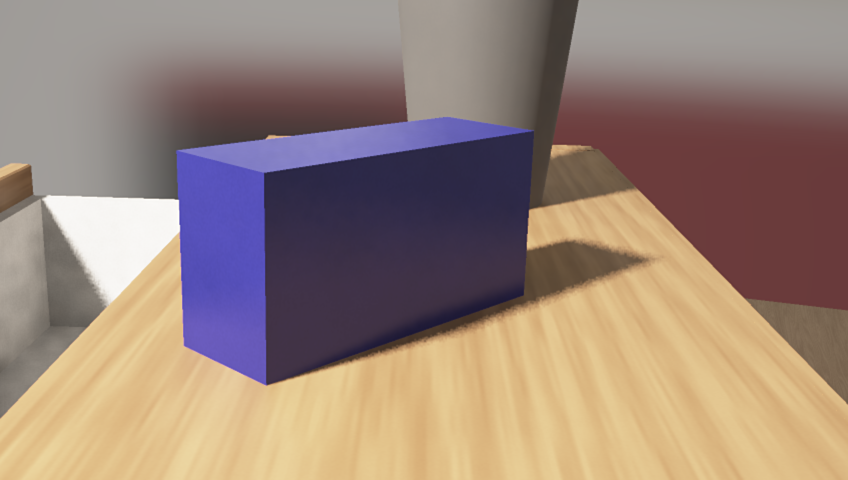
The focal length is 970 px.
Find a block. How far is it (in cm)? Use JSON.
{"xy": [348, 239], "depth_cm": 24.4}
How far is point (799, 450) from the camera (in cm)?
21.0
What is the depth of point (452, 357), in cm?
25.5
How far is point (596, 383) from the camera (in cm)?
24.1
